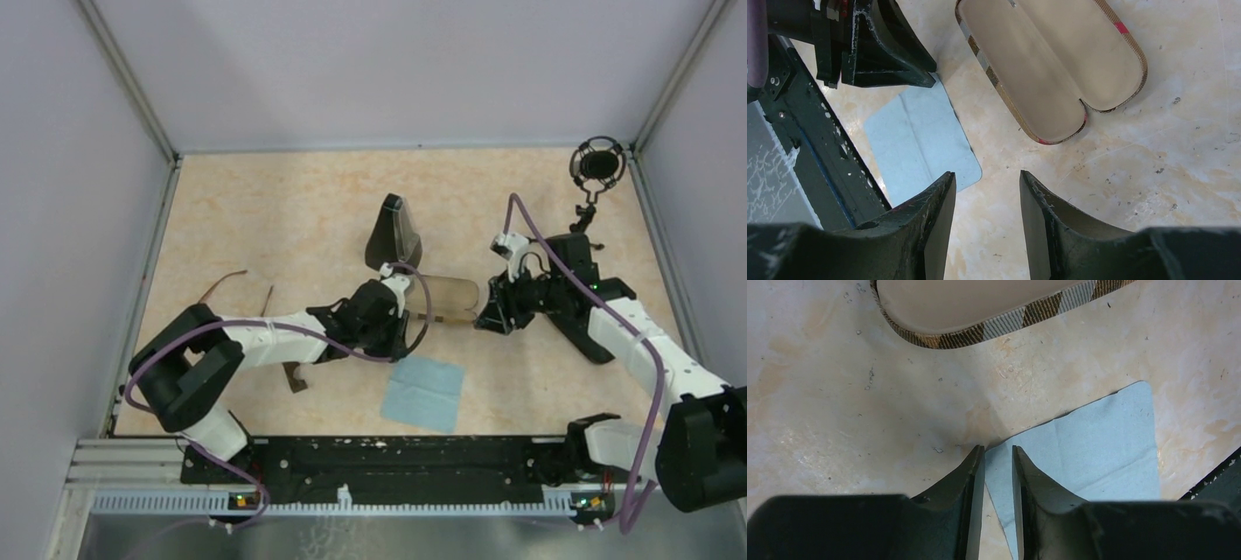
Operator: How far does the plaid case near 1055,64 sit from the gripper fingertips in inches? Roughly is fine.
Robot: 5 inches
